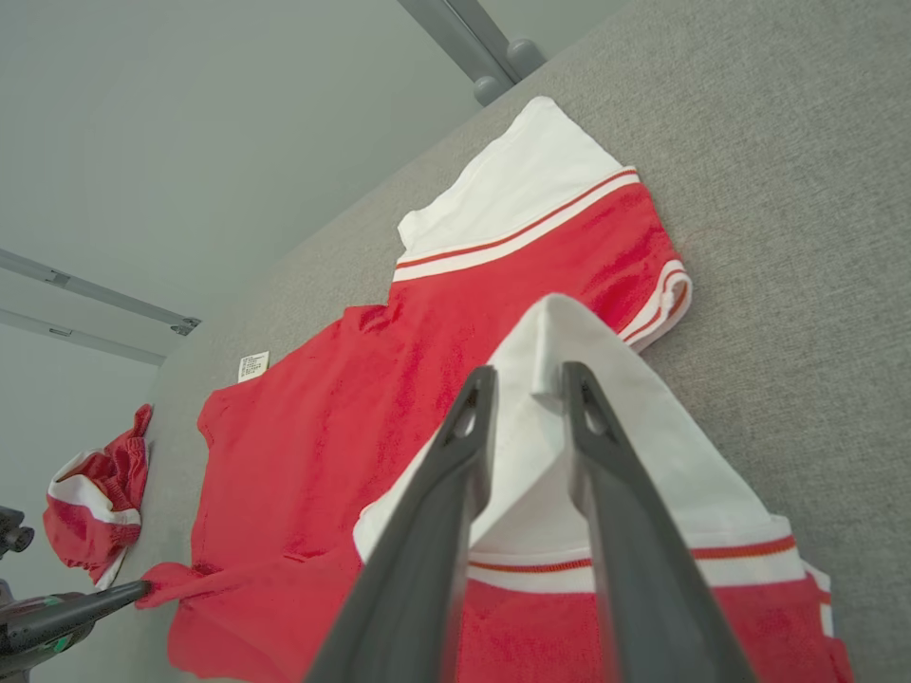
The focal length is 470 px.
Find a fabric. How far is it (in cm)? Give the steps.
Position in the image: (97, 485)
Endpoints: (49, 486), (142, 499)
Apparent size = √((142 − 49)² + (499 − 486)²) = 94 px
Actual size ≈ 9.0 cm
Depth = focal length × actual size / apparent size = 470 × 9.0 / 94 = 45.0 cm
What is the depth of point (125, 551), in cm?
47.7
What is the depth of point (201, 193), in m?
0.751
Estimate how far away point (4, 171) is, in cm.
68.1
